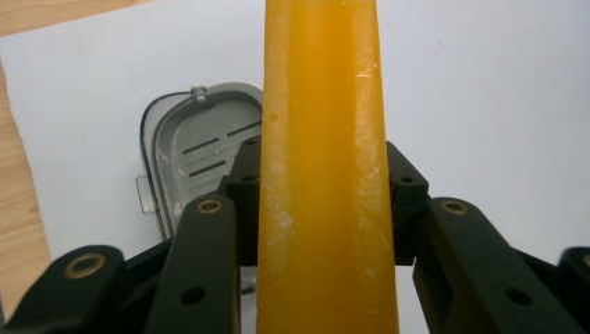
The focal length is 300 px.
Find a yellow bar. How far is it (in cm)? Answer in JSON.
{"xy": [326, 267], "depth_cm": 7.0}
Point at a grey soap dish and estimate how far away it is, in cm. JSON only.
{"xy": [199, 121], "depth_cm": 20.0}
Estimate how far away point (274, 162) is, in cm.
7.5
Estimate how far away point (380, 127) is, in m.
0.078
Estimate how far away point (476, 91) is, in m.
0.278
